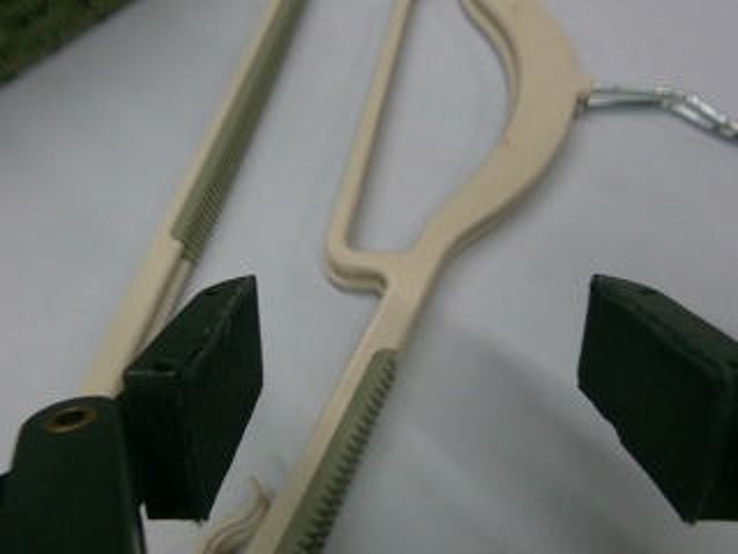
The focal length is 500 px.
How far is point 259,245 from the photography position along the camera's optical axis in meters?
0.167

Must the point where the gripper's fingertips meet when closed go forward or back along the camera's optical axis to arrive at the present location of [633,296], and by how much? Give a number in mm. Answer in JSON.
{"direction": "back", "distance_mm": 28}

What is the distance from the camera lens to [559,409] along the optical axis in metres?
0.123

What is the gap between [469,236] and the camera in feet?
0.493

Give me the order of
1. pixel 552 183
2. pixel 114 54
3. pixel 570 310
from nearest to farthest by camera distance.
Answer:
pixel 570 310, pixel 552 183, pixel 114 54

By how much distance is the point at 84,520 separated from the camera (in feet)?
0.161

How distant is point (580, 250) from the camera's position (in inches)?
5.65

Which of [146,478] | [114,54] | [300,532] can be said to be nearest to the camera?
[146,478]

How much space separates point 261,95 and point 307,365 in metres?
0.119

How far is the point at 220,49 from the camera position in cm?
22.6

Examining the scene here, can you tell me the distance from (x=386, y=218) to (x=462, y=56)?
0.080 metres

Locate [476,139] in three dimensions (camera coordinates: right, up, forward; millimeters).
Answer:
(37, 47, 172)

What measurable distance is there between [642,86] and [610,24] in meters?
0.036

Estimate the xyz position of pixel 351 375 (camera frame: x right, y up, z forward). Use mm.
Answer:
(-4, -26, 133)

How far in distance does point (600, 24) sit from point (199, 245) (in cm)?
17.0

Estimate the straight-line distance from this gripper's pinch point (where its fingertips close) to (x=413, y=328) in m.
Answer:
0.029

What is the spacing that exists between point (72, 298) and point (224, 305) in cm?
11.3

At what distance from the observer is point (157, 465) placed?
0.068 meters

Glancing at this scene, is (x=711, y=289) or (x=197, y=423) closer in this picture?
(x=197, y=423)

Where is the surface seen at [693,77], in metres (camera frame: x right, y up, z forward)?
(0.111, 0.068, 0.168)

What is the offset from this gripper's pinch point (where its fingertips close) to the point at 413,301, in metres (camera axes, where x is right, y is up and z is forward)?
(0.002, 0.000, 0.028)

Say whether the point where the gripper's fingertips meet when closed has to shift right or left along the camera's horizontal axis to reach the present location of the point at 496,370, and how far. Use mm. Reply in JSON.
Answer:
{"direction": "right", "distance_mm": 23}

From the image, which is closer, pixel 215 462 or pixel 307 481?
pixel 215 462

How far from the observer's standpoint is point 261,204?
176mm

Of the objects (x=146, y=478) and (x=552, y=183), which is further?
(x=552, y=183)

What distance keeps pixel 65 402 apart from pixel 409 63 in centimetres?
17.4

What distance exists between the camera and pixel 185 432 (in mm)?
67
